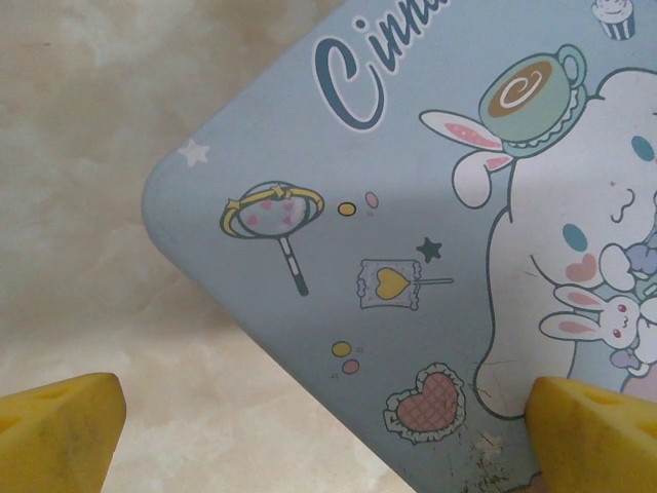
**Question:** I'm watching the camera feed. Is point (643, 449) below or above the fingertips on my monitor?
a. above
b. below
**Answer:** b. below

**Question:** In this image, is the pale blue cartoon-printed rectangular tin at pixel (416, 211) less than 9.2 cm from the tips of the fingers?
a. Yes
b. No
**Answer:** a. Yes

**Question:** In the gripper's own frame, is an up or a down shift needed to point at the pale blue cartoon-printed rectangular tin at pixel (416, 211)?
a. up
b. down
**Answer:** a. up

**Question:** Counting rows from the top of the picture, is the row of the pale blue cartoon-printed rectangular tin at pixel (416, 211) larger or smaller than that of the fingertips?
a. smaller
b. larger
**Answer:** a. smaller

